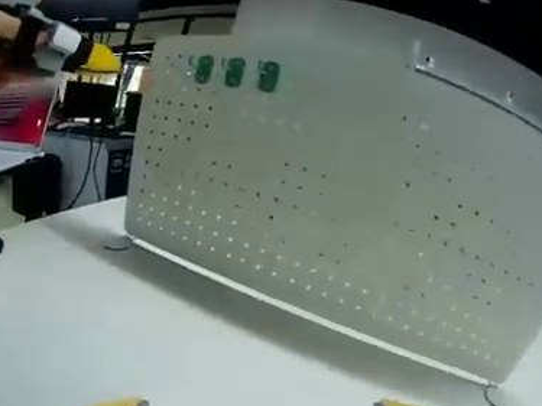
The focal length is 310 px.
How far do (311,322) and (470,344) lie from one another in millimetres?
249

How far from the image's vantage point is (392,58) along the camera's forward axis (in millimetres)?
2472

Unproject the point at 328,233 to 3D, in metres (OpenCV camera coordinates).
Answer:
(0.076, 0.039, 0.397)

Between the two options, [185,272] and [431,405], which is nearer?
[431,405]

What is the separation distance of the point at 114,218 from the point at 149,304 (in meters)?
0.317

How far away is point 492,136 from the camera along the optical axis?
1.001ft

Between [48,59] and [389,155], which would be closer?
[48,59]

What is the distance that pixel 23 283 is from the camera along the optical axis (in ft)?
1.019

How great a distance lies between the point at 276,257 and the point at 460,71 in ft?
9.477

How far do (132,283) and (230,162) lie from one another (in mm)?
224

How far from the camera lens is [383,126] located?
1.159 ft

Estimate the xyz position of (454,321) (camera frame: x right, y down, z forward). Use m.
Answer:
(0.261, 0.152, 0.349)

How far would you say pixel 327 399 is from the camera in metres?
0.275

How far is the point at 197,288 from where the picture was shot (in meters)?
0.430

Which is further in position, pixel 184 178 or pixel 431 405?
pixel 184 178

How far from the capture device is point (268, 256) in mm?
432

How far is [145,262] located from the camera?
46.5 centimetres

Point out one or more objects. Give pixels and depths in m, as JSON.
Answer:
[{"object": "long white counter", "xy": [253, 383], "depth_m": 0.277}, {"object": "upright perforated board", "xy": [383, 217], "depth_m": 0.370}]
